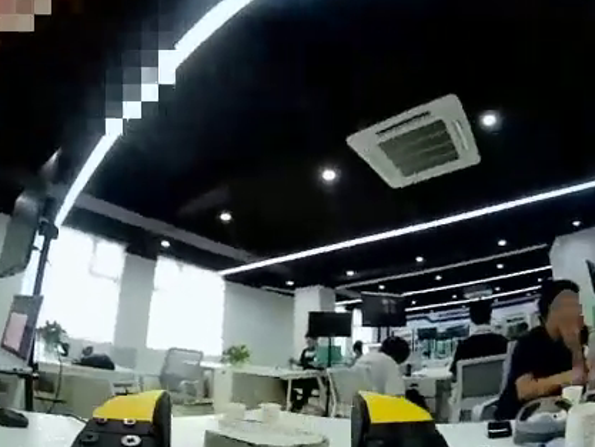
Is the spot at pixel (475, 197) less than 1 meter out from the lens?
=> nope
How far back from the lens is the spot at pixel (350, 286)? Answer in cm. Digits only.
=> 597.7
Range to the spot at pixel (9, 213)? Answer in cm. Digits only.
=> 286.0
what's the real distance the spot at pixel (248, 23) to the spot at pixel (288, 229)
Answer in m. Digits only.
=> 3.190
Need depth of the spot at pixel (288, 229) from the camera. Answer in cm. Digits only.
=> 457.5
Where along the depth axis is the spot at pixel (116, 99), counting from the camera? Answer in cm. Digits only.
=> 217.2
